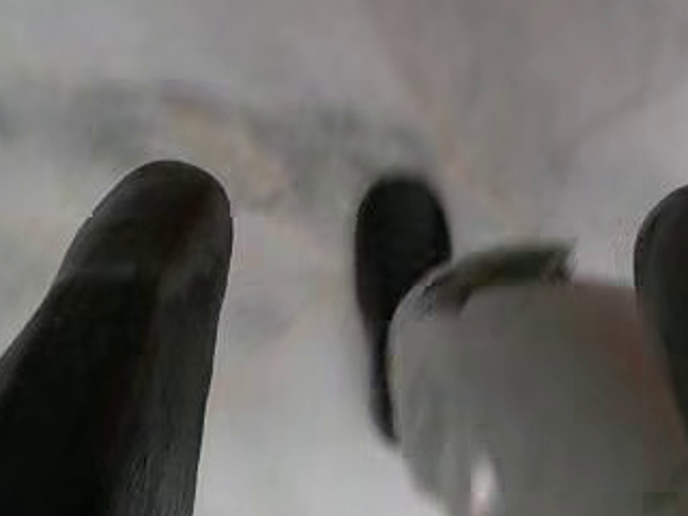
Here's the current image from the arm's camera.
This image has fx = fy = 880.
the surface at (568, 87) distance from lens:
61.3 cm.
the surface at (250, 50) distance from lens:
60.5 cm.
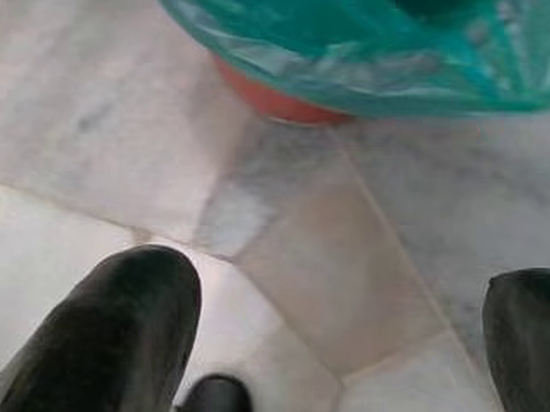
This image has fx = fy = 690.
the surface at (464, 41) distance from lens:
39.3 cm.
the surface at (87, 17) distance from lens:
67.6 cm.
